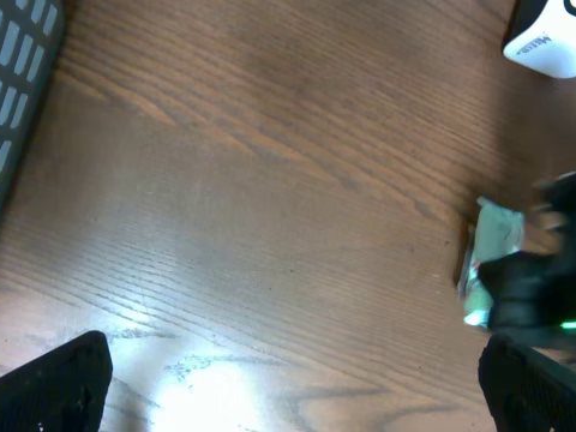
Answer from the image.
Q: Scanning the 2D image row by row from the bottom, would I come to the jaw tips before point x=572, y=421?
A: no
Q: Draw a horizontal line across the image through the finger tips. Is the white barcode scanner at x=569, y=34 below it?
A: no
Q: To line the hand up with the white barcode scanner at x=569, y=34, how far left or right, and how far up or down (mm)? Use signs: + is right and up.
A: [252, 67]
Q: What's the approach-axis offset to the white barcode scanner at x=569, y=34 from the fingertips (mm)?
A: 318
